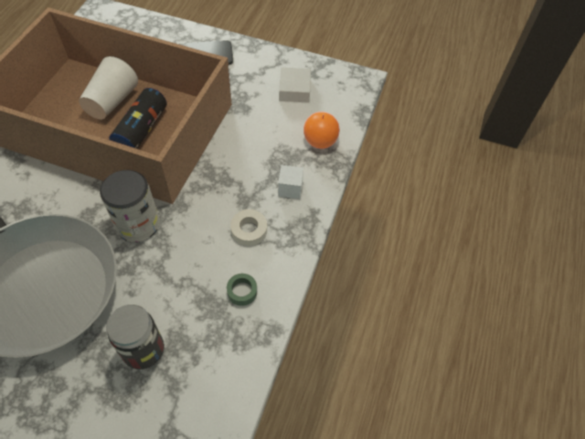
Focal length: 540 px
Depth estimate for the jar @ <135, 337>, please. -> That's 71.9 centimetres.
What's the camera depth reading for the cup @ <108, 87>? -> Somewhere near 101.4 centimetres.
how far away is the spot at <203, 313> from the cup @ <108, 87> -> It comes to 47.3 centimetres.
